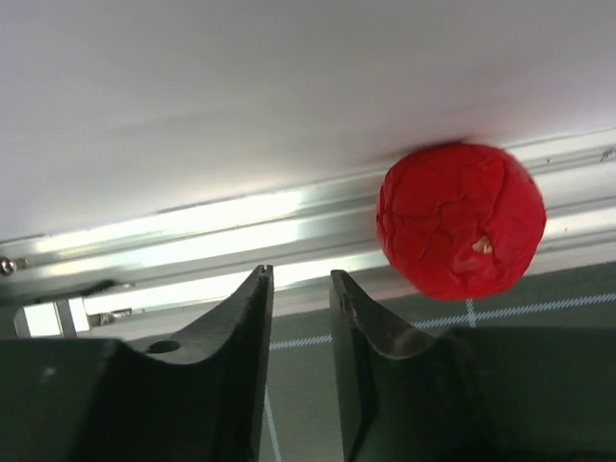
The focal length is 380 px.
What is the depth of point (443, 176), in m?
0.140
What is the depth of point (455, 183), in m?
0.138
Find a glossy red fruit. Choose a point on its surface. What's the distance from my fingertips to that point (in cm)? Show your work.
Where the fingertips would meet: at (300, 279), depth ≈ 14.9 cm
Glossy red fruit: at (460, 209), depth ≈ 13.7 cm
Forward = object depth − fingertip depth = 13.7 − 14.9 = -1.2 cm
Right of the fingertips ≈ 5.8 cm
Down from the fingertips ≈ -2.7 cm
Straight-line distance = √(forward² + right² + down²) = √((-1.2)² + 5.8² + (-2.7)²) = 6.5 cm
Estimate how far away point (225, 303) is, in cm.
10.7
